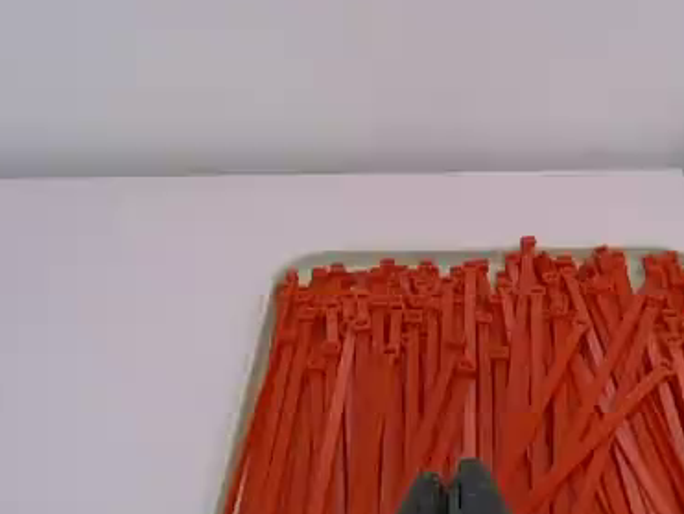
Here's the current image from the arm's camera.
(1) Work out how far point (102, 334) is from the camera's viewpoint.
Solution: About 42.4 cm
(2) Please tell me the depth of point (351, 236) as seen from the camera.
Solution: About 49.1 cm
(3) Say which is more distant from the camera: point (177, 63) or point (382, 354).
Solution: Point (177, 63)
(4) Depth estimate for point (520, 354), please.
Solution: About 35.0 cm
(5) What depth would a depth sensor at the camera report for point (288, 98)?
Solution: About 56.9 cm
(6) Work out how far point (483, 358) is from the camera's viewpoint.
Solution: About 35.4 cm
